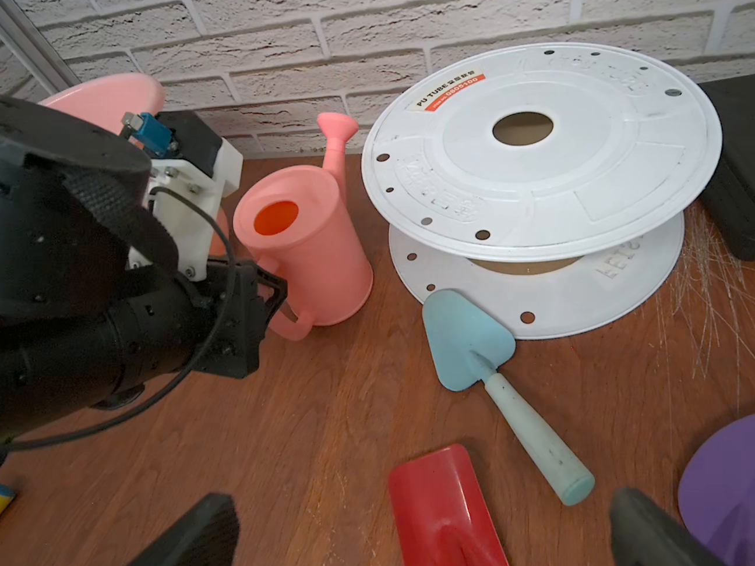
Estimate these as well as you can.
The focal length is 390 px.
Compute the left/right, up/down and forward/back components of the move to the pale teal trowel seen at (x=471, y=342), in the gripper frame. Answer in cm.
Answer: You'd move 3.8 centimetres right, 10.5 centimetres down and 23.1 centimetres forward.
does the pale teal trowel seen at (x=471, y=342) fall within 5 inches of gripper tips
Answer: nope
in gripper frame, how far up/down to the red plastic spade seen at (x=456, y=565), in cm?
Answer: It's 18.3 centimetres down in the gripper's frame.
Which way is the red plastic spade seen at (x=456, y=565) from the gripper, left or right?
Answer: Should be right.
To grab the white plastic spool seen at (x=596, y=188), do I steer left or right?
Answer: I'd say right.
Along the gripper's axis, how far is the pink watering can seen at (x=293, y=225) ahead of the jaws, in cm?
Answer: 24.9 centimetres along the approach axis.
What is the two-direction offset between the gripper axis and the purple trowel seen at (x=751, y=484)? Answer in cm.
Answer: The in-plane displacement from the gripper axis to the purple trowel seen at (x=751, y=484) amounts to 20.7 centimetres right and 12.7 centimetres down.
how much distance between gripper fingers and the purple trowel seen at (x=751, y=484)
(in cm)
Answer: It measures 26.7 centimetres.
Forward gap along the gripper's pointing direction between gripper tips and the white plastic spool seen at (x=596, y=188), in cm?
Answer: Close to 23.7 centimetres.
